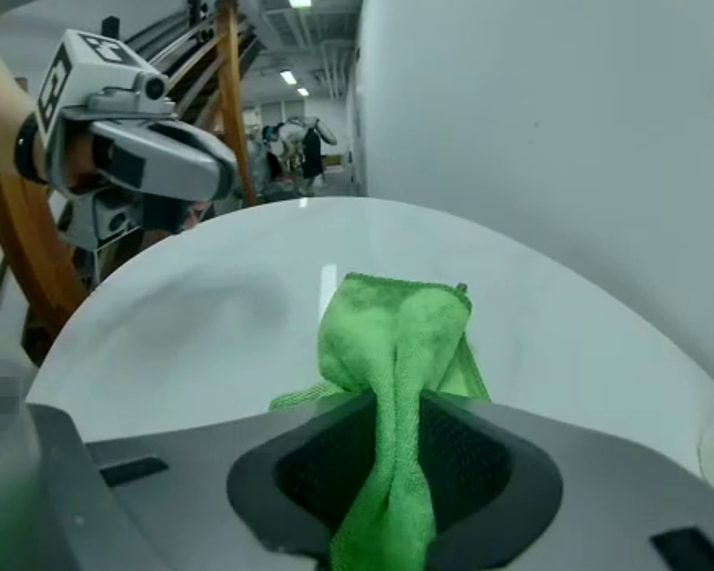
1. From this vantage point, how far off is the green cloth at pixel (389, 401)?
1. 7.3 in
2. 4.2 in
2.
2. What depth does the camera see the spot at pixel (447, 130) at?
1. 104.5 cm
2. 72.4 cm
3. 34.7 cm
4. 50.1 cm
4.
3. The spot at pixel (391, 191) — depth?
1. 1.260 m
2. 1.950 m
1.
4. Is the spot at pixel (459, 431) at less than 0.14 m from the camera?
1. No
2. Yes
2.
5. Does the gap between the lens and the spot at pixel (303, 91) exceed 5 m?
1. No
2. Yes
1.
